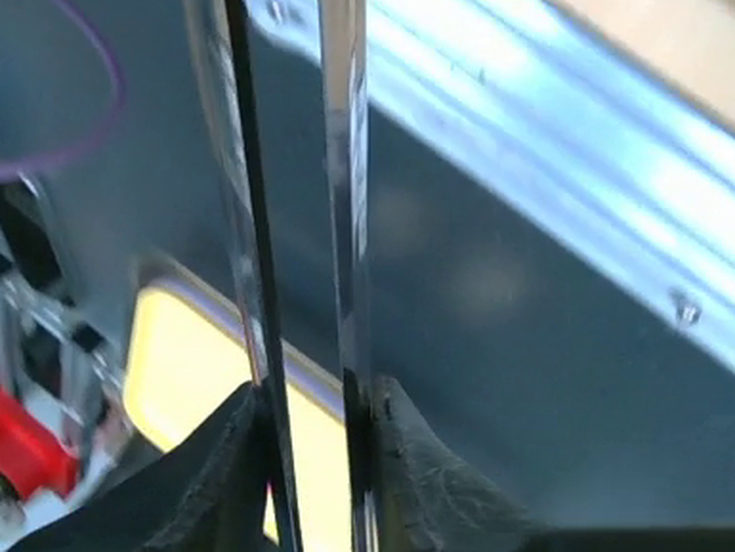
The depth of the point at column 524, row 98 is 33.4 cm.
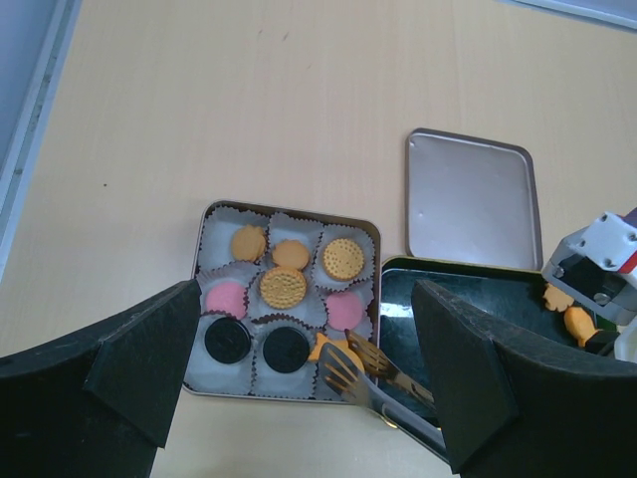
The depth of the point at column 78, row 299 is 37.7 cm.
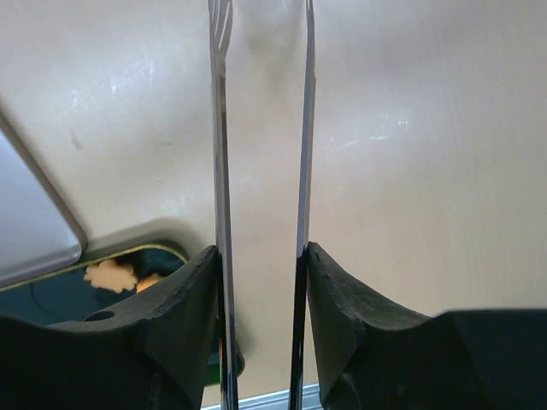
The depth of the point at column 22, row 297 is 32.5 cm.
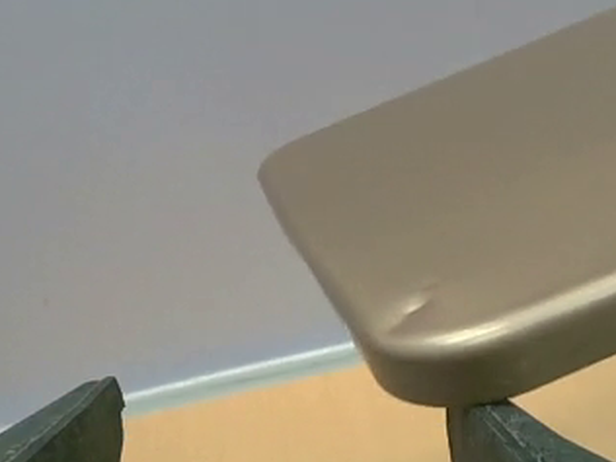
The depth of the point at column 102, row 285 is 71.9 cm.
